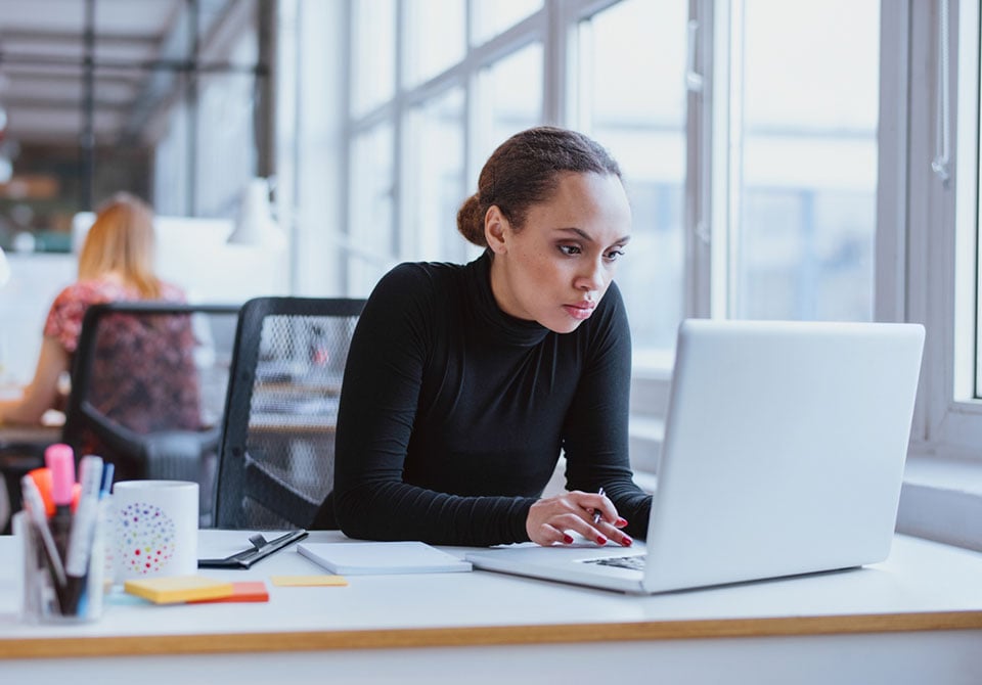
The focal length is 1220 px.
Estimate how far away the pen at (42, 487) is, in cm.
108.0
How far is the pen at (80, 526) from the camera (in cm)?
104.7
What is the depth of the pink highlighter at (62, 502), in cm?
106.9
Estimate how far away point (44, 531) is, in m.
1.05
